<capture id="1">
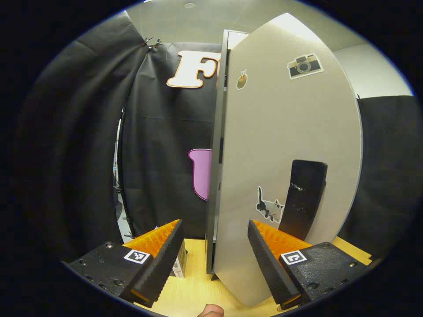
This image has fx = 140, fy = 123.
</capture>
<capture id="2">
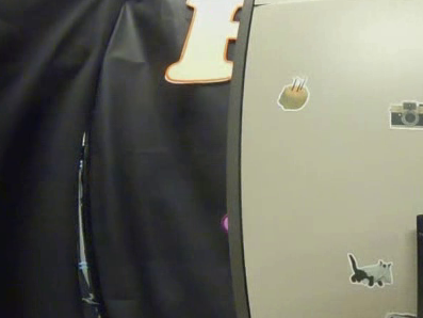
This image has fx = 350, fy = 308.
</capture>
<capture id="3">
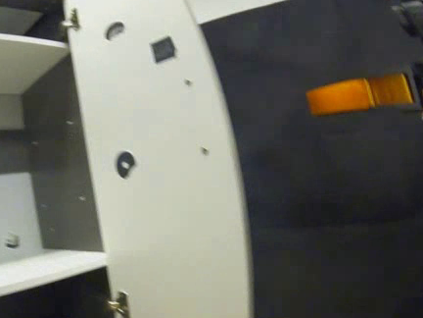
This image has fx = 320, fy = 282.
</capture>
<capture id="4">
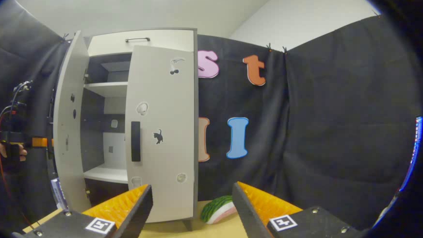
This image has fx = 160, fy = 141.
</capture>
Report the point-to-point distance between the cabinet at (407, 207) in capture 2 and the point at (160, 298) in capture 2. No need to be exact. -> approximately 64 centimetres
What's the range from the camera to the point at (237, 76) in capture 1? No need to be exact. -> approximately 24 centimetres
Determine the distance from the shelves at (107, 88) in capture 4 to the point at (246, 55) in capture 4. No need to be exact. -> approximately 103 centimetres
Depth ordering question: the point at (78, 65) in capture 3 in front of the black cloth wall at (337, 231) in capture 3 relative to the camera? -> yes
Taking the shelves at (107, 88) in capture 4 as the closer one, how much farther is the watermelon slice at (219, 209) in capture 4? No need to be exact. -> approximately 12 centimetres
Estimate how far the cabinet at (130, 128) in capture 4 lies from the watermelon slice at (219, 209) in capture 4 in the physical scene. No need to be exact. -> approximately 66 centimetres
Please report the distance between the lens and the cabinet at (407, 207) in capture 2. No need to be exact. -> approximately 32 centimetres
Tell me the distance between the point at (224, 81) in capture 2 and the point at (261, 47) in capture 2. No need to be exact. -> approximately 38 centimetres
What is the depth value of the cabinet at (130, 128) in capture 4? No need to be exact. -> approximately 47 centimetres
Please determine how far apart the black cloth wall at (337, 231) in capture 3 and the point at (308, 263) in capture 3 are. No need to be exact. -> approximately 22 centimetres
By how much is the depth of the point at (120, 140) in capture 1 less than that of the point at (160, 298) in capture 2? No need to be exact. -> 21 centimetres
